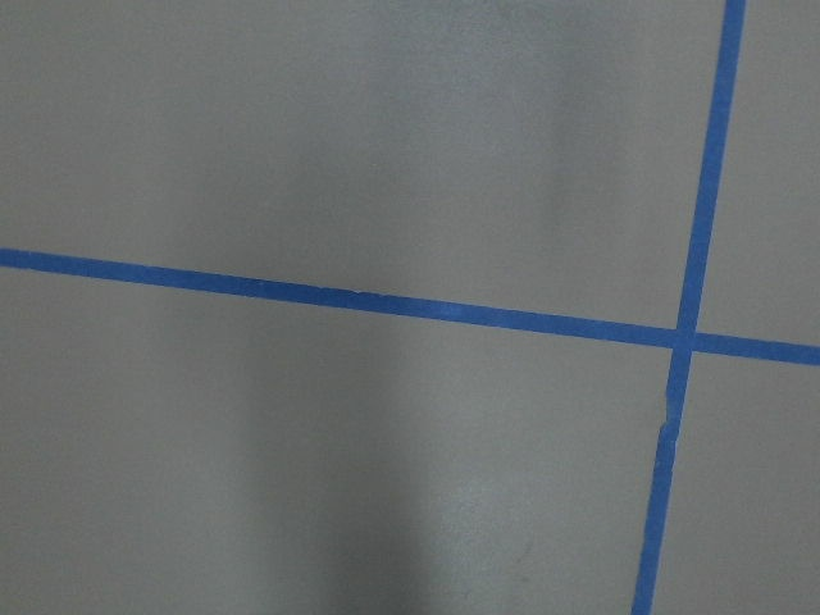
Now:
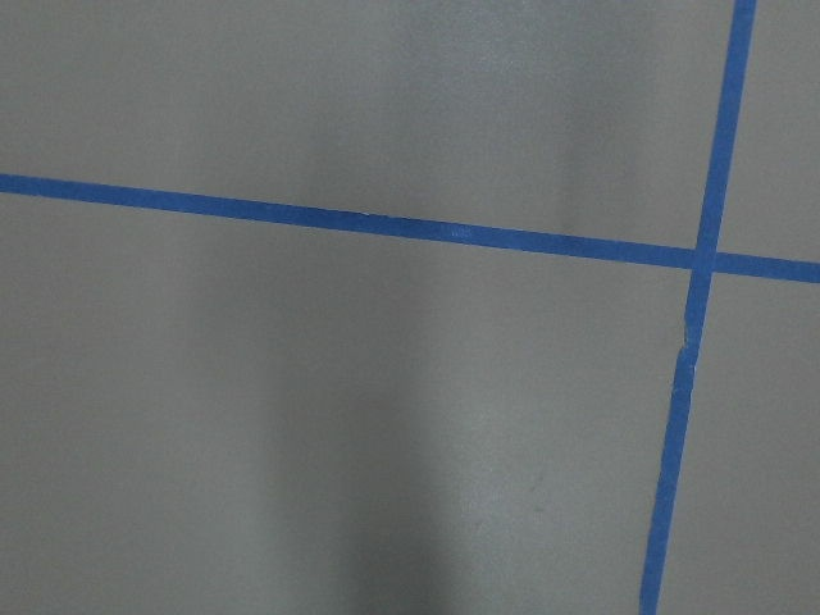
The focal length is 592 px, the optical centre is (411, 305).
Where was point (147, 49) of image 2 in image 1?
[143, 129]
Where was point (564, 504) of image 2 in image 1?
[550, 574]
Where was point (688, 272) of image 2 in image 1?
[669, 351]
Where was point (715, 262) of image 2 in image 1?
[695, 341]
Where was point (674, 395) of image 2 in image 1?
[656, 469]
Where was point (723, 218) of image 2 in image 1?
[702, 299]
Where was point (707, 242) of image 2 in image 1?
[687, 323]
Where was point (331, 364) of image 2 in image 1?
[322, 437]
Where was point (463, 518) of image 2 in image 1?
[451, 588]
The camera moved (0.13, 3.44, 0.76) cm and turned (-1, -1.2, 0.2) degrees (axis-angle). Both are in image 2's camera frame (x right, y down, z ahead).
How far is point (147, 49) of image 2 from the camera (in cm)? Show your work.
In image 1: (143, 129)
Lens distortion: small
With the camera's turn undone = (143, 129) rotated by (1, 1.2, -0.2) degrees = (156, 120)
Shift in y = 120 − 49 = 71 px
Pixels from centre = 120 − 305 = -185 px
Depth = (focal length × move down − pixels from centre × move ahead) ÷ shift = (592 × 3.44 − (-185) × 0.76) ÷ 71 = (2036.48 − (-140.6)) ÷ 71 = 2177.08 ÷ 71 = 30.7 cm
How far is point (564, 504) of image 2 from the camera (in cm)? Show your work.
In image 1: (550, 574)
Lens distortion: small
With the camera's turn undone = (550, 574) rotated by (1, 1.2, -0.2) degrees = (563, 562)
Shift in y = 562 − 504 = 58 px
Pixels from centre = 562 − 305 = 257 px
Depth = (focal length × move down − pixels from centre × move ahead) ÷ shift = (592 × 3.44 − 257 × 0.76) ÷ 58 = (2036.48 − 195.32) ÷ 58 = 1841.16 ÷ 58 = 31.7 cm
